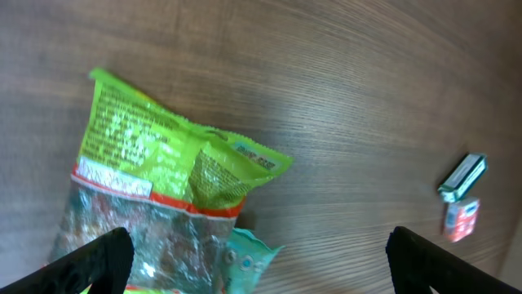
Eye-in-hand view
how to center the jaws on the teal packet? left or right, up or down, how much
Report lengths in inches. Left: 0.4 in and down: 4.6 in.
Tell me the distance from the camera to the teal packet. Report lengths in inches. About 9.2 in.
